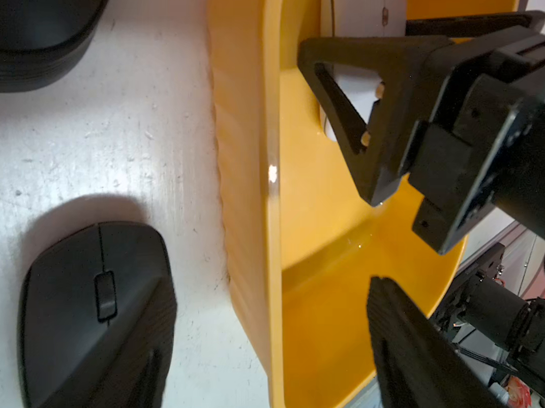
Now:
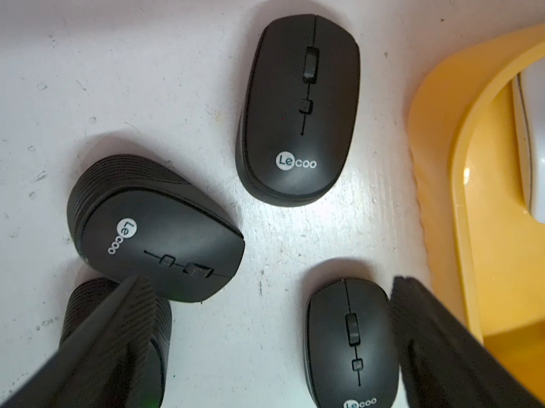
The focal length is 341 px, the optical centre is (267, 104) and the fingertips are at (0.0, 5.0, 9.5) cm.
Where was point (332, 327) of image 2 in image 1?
[70, 300]
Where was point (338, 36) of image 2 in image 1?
out of view
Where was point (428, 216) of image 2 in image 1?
[225, 122]
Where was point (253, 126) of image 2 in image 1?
out of view
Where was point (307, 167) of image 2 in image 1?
out of view
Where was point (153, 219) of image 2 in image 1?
out of view
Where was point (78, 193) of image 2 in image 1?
out of view
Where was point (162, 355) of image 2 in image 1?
out of view
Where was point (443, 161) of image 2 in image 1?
[252, 21]
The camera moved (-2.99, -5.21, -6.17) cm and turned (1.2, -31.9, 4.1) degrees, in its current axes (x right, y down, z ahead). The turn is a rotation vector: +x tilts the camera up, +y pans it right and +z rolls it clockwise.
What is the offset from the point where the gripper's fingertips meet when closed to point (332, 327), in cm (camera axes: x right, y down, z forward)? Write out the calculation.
Match in image 1: (70, 300)
Lens distortion: small
With the camera's turn undone = (70, 300) rotated by (-1.2, 31.9, -4.1) degrees = (290, 290)
Disparity in x = 290 - 332 = -42 px
Pixels from centre = 290 - 267 = 23 px
Depth = (focal length * move right - pixels from centre * move ahead) / disparity = (341 * (-2.99) - 23 * (-6.17)) / (-42) = (-1019.59 - (-141.91)) / (-42) = -877.68 / (-42) = 20.9 cm
Right of the camera ≈ 3.9 cm
Down from the camera ≈ 12.8 cm
From the fingertips = (right, down, depth) - fingertips = (3.9, 12.8, 20.9) - (0.0, 5.0, 9.5) = (3.9, 7.8, 11.4) cm
If I closed now, would that point be between the fingertips? no
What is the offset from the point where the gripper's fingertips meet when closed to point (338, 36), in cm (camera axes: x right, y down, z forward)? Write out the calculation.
Match in image 1: out of view, so can't triangulate
Depth by eye ≈ 17.2 cm
Right of the camera ≈ 3.6 cm
Down from the camera ≈ -3.2 cm
From the fingertips = (right, down, depth) - fingertips = (3.6, -3.2, 17.2) - (0.0, 5.0, 9.5) = (3.6, -8.2, 7.7) cm
If I closed now, would that point be between the fingertips? no
